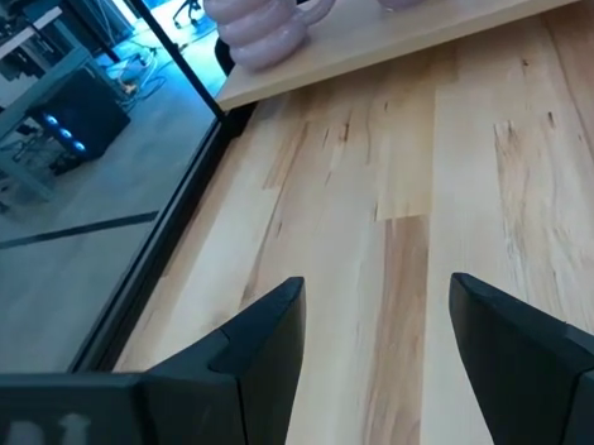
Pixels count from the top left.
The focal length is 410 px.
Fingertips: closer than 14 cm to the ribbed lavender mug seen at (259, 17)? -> nope
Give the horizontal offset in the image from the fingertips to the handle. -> left by 3.4 cm
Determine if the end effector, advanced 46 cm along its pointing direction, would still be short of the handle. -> nope
